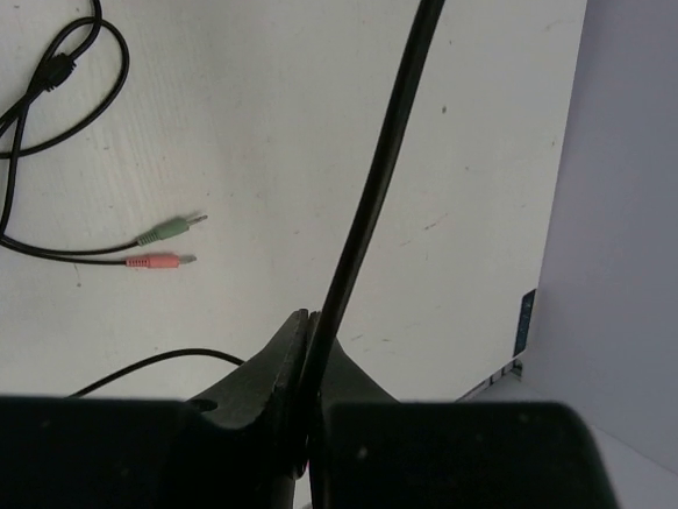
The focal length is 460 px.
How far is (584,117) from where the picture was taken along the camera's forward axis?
544 millimetres

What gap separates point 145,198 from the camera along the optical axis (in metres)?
0.284

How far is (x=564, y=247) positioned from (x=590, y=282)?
0.055 m

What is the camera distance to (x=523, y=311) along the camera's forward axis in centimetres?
65.3

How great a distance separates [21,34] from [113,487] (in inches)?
10.64

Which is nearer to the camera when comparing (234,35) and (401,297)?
(234,35)

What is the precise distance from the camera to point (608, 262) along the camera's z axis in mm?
577

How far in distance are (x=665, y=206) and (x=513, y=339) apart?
25.3cm

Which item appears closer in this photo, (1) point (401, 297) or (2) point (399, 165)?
(2) point (399, 165)

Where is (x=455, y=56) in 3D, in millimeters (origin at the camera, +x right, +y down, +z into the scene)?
(101, -172, 402)

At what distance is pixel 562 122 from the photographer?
1.767 feet

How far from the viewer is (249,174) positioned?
1.057 feet

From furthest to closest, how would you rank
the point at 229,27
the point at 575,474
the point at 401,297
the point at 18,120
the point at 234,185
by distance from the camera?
the point at 401,297 → the point at 234,185 → the point at 229,27 → the point at 18,120 → the point at 575,474

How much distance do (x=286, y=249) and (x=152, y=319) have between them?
0.113 m

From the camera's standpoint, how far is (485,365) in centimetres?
63.3

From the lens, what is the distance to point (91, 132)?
25.4 centimetres

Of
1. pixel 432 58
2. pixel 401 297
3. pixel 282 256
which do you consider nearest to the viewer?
pixel 282 256

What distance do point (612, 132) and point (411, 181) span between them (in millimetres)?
276

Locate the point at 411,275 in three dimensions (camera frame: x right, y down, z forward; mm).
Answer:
(73, 22, 468)

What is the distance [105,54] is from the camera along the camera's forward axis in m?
0.246

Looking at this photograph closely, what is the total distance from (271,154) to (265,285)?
103mm

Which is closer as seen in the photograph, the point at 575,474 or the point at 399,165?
the point at 575,474

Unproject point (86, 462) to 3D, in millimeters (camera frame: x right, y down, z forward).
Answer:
(-18, 15, 31)
